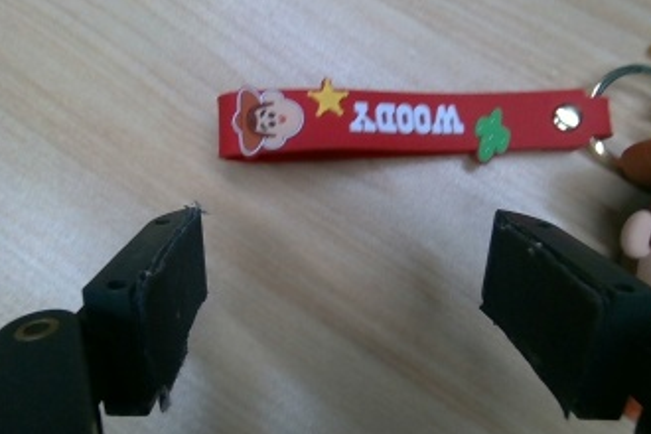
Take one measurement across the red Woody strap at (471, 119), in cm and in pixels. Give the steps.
Real size ≈ 10.7 cm
Opposite edges: (219, 118), (608, 121)
Size in the image = √((608 - 219)² + (121 - 118)²) = 389 px
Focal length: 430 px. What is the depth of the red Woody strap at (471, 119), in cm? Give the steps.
Depth = focal length × real size / size in the image = 430 × 10.7 / 389 = 11.8 cm
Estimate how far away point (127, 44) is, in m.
0.127
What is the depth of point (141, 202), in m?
0.120
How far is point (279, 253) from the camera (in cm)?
11.8
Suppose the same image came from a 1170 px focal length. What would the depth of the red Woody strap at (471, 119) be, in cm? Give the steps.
Depth = focal length × real size / size in the image = 1170 × 10.7 / 389 = 32.2 cm
